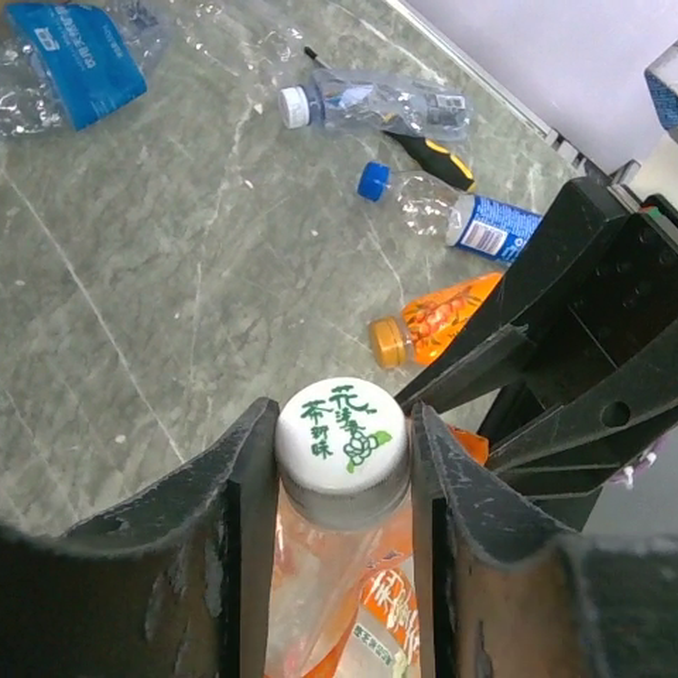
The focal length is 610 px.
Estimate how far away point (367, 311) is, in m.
0.52
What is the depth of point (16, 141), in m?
0.45
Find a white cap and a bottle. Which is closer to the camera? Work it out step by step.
White cap: at (341, 423), depth: about 12.9 cm
Bottle: at (488, 226), depth: about 51.6 cm
Comparison: 12.9 < 51.6
Closer to the camera: white cap
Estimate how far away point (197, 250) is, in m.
0.48
